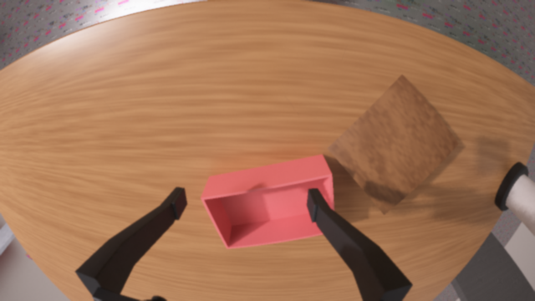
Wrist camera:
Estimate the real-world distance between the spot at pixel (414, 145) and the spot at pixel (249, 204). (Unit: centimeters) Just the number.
15.2
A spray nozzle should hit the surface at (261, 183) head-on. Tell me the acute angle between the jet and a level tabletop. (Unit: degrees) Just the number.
1
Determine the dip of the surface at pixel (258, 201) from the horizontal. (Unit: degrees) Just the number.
0
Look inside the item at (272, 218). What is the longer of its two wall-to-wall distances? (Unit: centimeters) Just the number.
9.4
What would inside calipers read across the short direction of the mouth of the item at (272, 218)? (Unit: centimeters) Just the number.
5.8
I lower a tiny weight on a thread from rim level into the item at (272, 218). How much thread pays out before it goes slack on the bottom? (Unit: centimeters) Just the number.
2.9
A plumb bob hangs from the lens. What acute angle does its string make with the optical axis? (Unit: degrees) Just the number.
26
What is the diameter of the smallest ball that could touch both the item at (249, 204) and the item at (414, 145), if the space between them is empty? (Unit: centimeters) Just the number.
0.6
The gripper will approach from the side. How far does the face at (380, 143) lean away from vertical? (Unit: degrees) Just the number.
61
